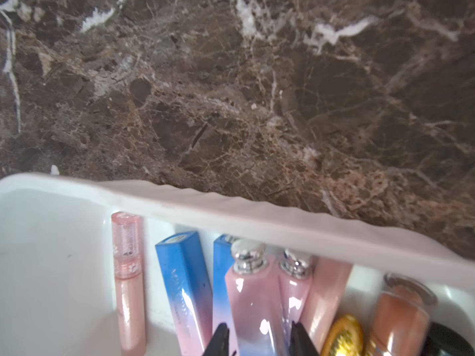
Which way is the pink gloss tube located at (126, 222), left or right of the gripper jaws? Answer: left
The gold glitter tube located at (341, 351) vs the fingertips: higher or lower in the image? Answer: lower
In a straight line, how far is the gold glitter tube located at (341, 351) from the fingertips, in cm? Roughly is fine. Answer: 5 cm
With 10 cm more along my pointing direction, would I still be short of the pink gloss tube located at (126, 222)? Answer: no
